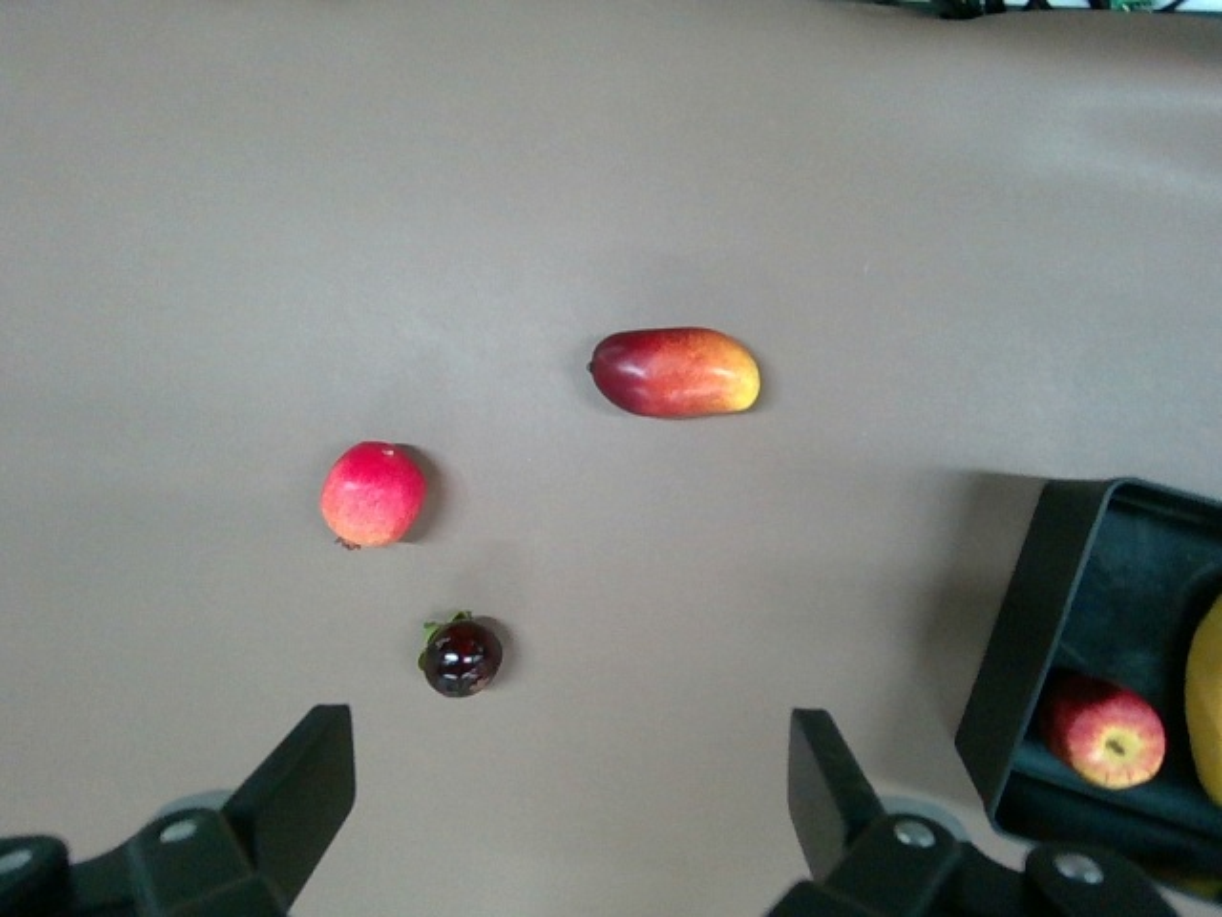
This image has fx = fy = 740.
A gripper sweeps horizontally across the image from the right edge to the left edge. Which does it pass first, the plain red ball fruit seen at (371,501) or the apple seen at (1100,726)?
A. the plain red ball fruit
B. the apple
B

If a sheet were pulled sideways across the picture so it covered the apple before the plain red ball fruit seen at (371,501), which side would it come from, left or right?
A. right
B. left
A

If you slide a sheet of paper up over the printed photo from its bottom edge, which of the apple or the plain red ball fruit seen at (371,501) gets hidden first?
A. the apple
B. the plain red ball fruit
A

